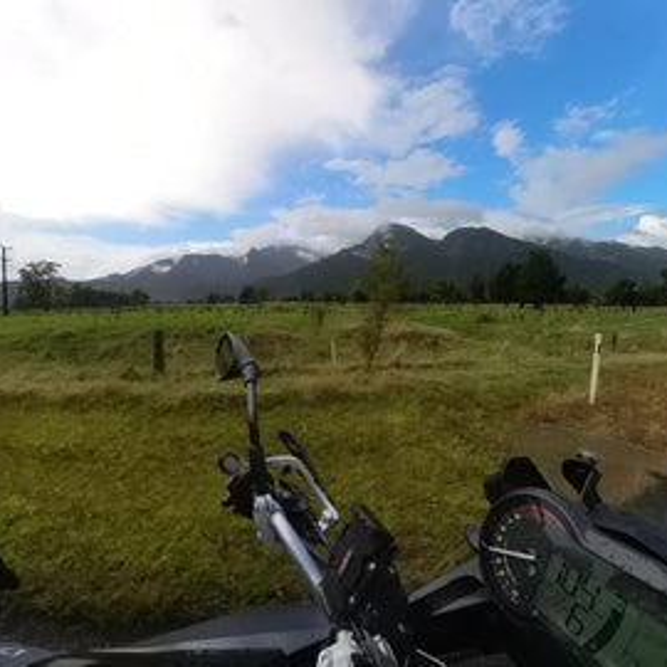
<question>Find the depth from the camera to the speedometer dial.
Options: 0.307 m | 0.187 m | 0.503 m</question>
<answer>0.503 m</answer>
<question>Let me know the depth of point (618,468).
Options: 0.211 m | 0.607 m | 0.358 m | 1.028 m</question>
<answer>0.607 m</answer>
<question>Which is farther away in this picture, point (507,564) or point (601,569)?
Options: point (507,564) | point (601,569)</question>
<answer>point (507,564)</answer>
